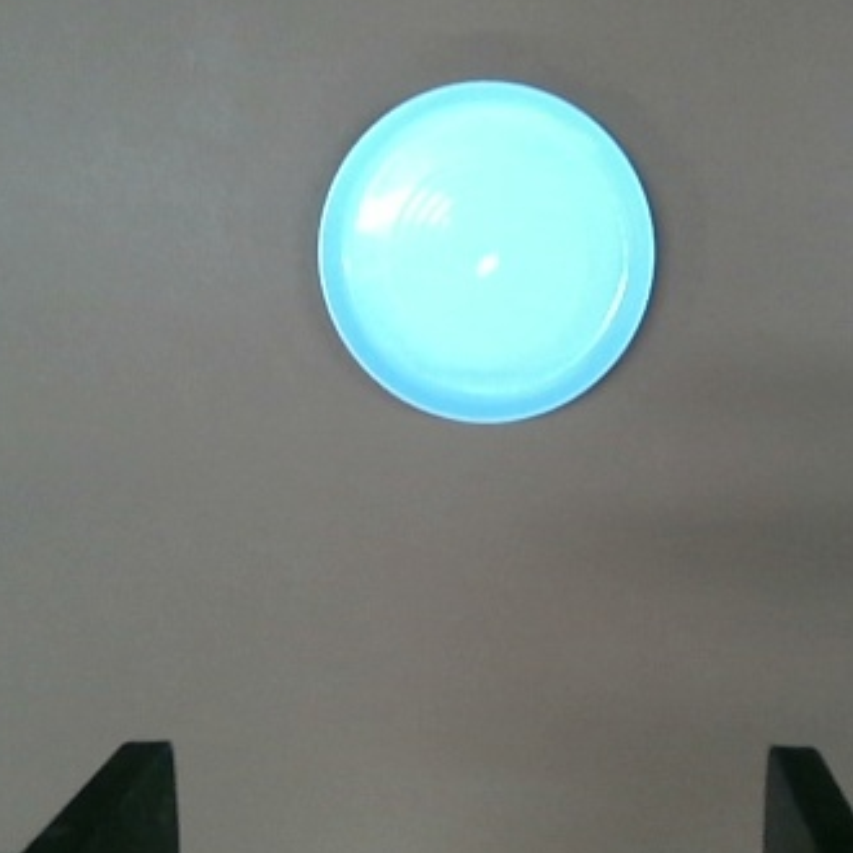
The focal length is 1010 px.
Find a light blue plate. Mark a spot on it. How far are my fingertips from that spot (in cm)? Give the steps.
Where the fingertips would meet: pixel (470, 803), depth ≈ 16.4 cm
Light blue plate: pixel (487, 246), depth ≈ 56.4 cm
Forward = object depth - fingertip depth = 56.4 - 16.4 = 40.0 cm
Right of the fingertips ≈ -1.5 cm
Down from the fingertips ≈ -16.2 cm
Total distance = sqrt(forward^2 + right^2 + down^2) = sqrt(40.0^2 + (-1.5)^2 + (-16.2)^2) = 43.2 cm
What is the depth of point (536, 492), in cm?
58.9
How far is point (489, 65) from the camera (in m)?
0.554
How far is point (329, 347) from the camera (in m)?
0.578
